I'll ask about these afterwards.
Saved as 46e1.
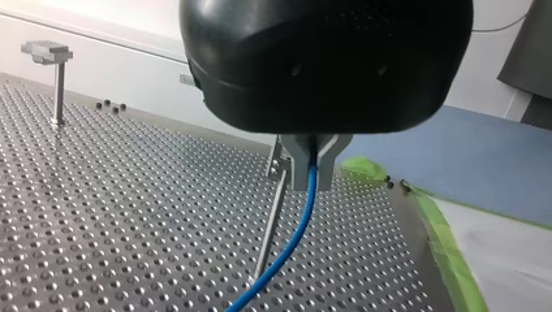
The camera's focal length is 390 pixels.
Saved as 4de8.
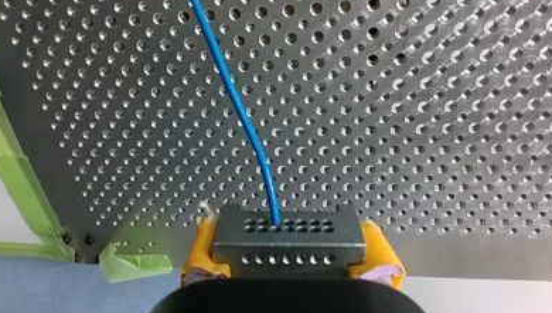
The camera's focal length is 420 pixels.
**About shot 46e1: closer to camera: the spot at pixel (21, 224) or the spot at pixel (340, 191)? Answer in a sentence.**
It looks like the spot at pixel (21, 224) is nearer.

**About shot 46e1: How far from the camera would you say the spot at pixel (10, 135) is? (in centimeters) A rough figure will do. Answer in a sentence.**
I'd say 51 cm.

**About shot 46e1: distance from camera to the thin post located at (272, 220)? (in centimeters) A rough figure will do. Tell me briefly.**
Looks like 34 cm.

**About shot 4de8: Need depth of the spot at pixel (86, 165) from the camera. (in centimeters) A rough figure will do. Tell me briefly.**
Roughly 42 cm from the viewpoint.

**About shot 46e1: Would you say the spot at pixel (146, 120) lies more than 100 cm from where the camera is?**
No.

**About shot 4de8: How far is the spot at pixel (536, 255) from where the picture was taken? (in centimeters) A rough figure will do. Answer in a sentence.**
It's roughly 40 cm from the lens.

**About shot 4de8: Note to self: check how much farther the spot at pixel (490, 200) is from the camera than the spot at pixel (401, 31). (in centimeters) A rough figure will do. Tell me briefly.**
About 7 cm.

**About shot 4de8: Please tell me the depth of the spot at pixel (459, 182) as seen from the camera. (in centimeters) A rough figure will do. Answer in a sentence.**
Its depth is about 37 cm.

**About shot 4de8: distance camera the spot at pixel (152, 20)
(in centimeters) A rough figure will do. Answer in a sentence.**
The camera is 33 cm from the spot at pixel (152, 20).

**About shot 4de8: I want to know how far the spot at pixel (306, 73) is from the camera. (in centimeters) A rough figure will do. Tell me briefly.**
Around 34 cm.

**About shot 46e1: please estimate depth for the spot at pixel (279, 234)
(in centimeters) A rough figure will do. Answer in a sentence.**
The camera is 45 cm from the spot at pixel (279, 234).

